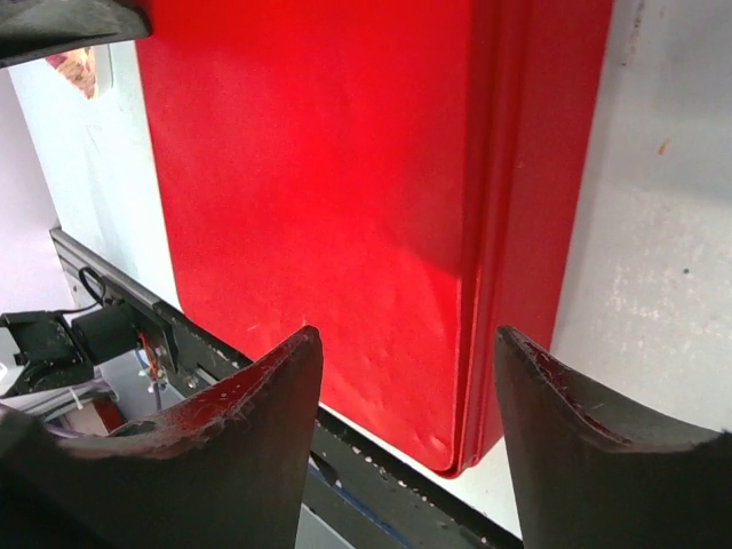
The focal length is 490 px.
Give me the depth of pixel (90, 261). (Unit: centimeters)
71.7cm

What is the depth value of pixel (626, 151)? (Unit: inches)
6.5in

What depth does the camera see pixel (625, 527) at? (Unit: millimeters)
58mm

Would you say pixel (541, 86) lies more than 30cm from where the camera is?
no

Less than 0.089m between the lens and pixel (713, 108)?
no

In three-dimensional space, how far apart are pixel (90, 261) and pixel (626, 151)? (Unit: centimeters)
72.7cm

